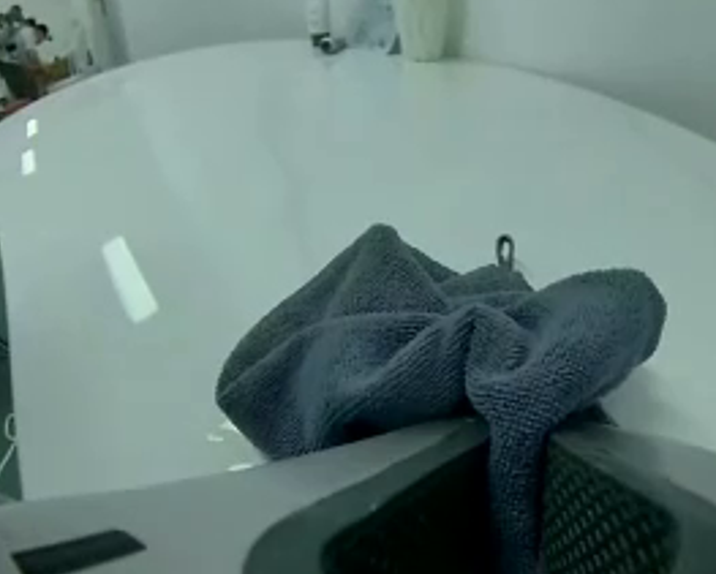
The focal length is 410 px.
**Question:** Which of the two, the dark blue-grey cloth seen at 431,341 or the spot at pixel 472,142, is further from the camera?
**Answer:** spot at pixel 472,142

**Question:** which one is more distant the spot at pixel 608,183 or the spot at pixel 230,170
**Answer:** spot at pixel 230,170

**Question:** How far is the spot at pixel 676,34 from me, looking through this camera, in cm?
**Answer:** 26.6

